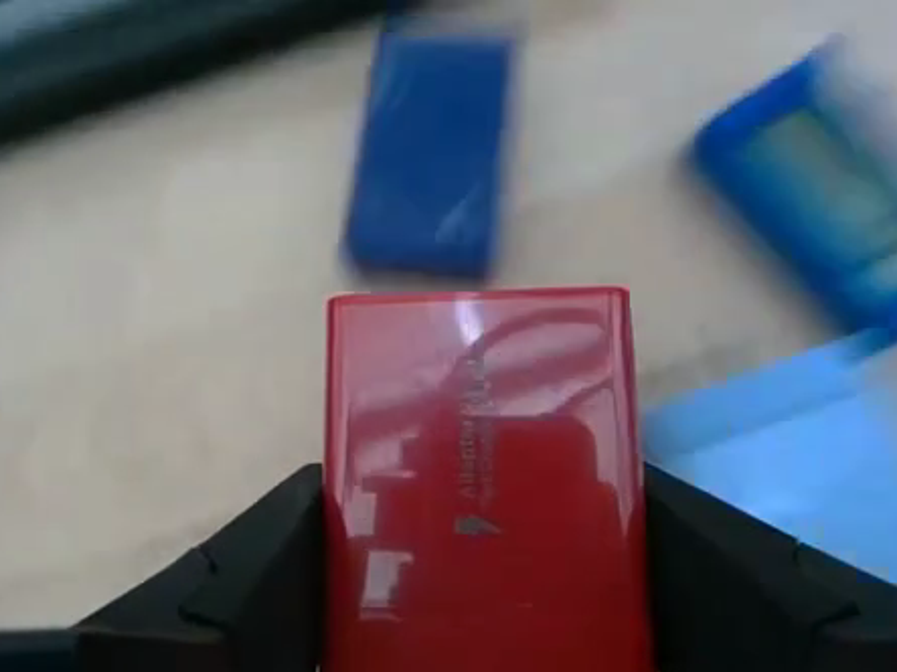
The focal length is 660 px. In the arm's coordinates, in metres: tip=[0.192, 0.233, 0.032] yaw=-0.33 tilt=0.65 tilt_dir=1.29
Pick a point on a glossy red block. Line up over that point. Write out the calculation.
Glossy red block: pixel (486, 486)
Where the gripper would land: (468, 484)
Error right in the image: about 0.001 m
Error up in the image: about -0.004 m
Image right, in the arm's axes = (cos(yaw), sin(yaw)) = (cos(-0.33), sin(-0.33)) = (0.946, -0.324)
Image up, in the arm's axes = (-sin(yaw), cos(yaw)) = (0.324, 0.946)
Move = error right * image right + error up * image up = 0.001 * (0.946, -0.324) + (-0.004) * (0.324, 0.946) = (0.000, -0.004) m
New position = tip + move = (0.192, 0.233) + (0.000, -0.004) = (0.192, 0.229) m
Length of the move = sqrt(0.000^2 + (-0.004)^2) = 0.004 m
Lined up to begin with (within 0.02 m)? 0.004 < 0.02, so yes
